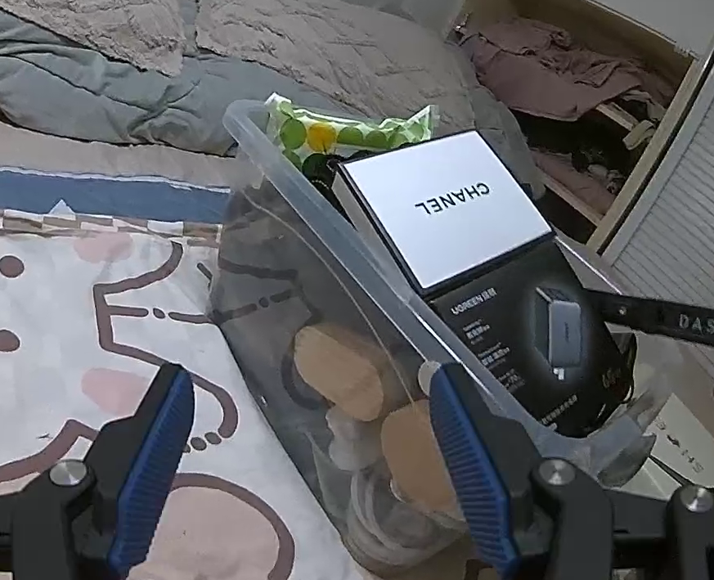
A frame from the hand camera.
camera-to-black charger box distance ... 260 mm
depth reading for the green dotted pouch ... 404 mm
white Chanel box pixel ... (447,205)
